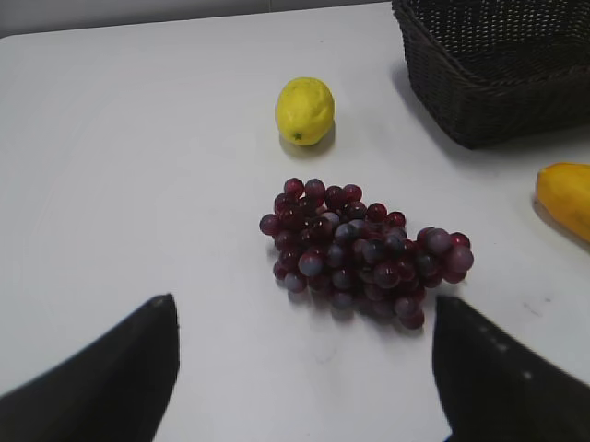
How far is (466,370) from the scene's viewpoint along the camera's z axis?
0.098m

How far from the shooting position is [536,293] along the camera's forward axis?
0.372m

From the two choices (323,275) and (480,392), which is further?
(323,275)

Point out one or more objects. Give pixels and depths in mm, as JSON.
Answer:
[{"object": "lemon", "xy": [305, 111], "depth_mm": 450}]

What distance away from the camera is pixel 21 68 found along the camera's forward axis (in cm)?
61.1

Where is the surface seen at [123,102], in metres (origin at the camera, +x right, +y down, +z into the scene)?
(-0.209, -0.126, 0.555)

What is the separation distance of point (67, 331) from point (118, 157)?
200 mm

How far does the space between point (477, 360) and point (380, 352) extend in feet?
0.872

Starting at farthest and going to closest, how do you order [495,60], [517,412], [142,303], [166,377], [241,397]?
[495,60]
[142,303]
[241,397]
[166,377]
[517,412]

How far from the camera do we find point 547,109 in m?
0.452

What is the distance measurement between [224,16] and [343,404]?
0.605 metres

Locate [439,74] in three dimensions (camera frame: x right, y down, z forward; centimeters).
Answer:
(14.5, -13.2, 45.8)

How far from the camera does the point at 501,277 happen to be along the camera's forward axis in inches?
15.09

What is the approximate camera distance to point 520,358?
0.086 m

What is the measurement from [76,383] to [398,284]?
28.1cm

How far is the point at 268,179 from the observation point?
466mm

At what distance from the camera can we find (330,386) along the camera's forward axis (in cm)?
33.0

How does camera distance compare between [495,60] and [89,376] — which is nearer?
[89,376]
